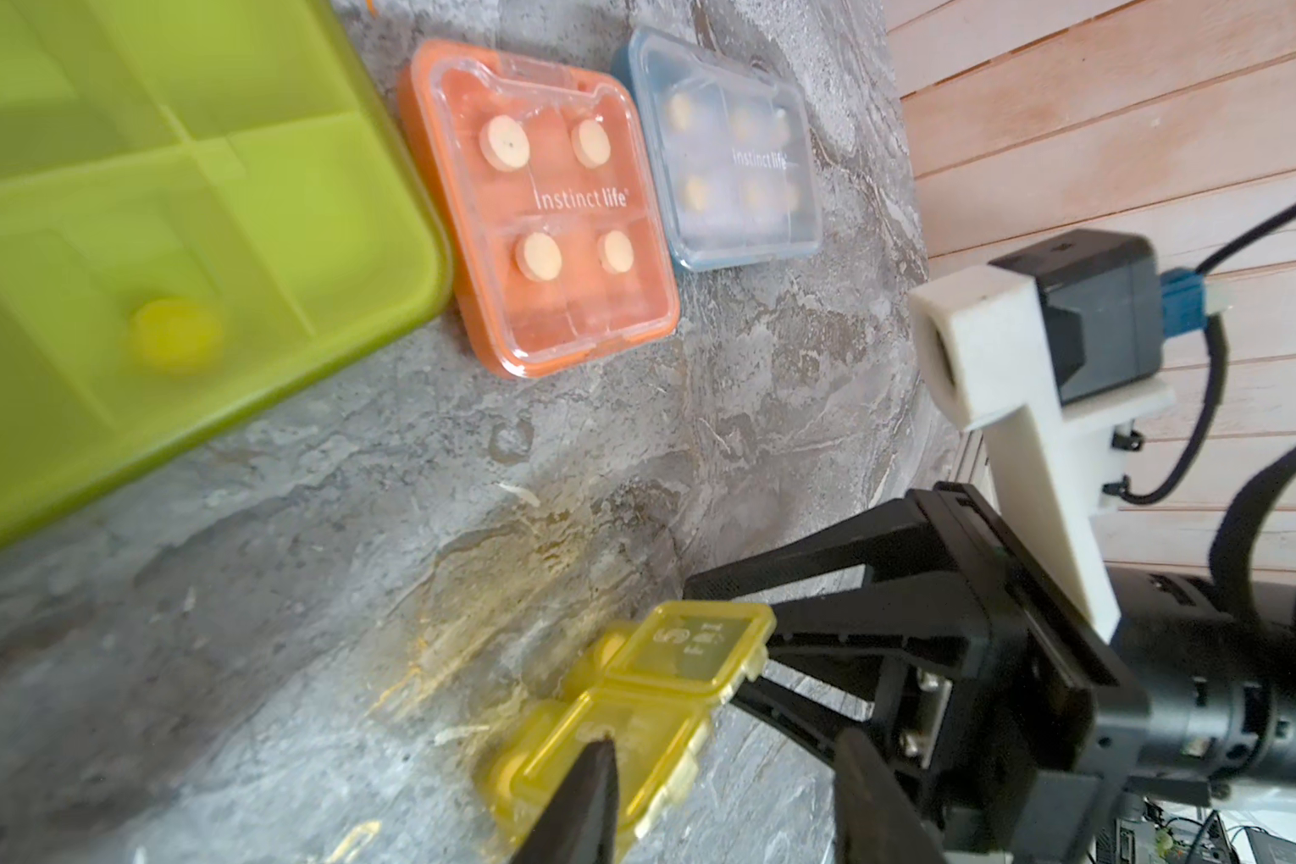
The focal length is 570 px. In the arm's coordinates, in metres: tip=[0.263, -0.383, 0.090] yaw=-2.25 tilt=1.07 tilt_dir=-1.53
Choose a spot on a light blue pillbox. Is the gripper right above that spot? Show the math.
Light blue pillbox: pixel (724, 154)
Spot straight below the gripper: (478, 687)
Gap right in the image ~ 0.062 m
Gap up in the image ~ 0.153 m
Image right, in the arm's axes = (cos(yaw), sin(yaw)) = (cos(-2.25), sin(-2.25)) = (-0.628, -0.778)
Image up, in the arm's axes = (-sin(yaw), cos(yaw)) = (0.778, -0.628)
Move = gap right * image right + gap up * image up = 0.062 * (-0.628, -0.778) + 0.153 * (0.778, -0.628) = (0.080, -0.144) m
New position = tip + move = (0.263, -0.383) + (0.080, -0.144) = (0.343, -0.527) m
Distance to move = sqrt(0.080**2 + (-0.144)**2) = 0.165 m
Lined up (within 0.02 m)? 0.165 >= 0.02, so no
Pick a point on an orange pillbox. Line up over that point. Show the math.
Orange pillbox: pixel (542, 205)
Spot straight below the gripper: (478, 687)
Gap right in the image ~ -0.004 m
Gap up in the image ~ 0.107 m
Image right, in the arm's axes = (cos(yaw), sin(yaw)) = (cos(-2.25), sin(-2.25)) = (-0.628, -0.778)
Image up, in the arm's axes = (-sin(yaw), cos(yaw)) = (0.778, -0.628)
Move = gap right * image right + gap up * image up = -0.004 * (-0.628, -0.778) + 0.107 * (0.778, -0.628) = (0.086, -0.064) m
New position = tip + move = (0.263, -0.383) + (0.086, -0.064) = (0.349, -0.447) m
Distance to move = sqrt(0.086**2 + (-0.064)**2) = 0.107 m
Lined up before moving (within 0.02 m)? 0.107 >= 0.02, so no
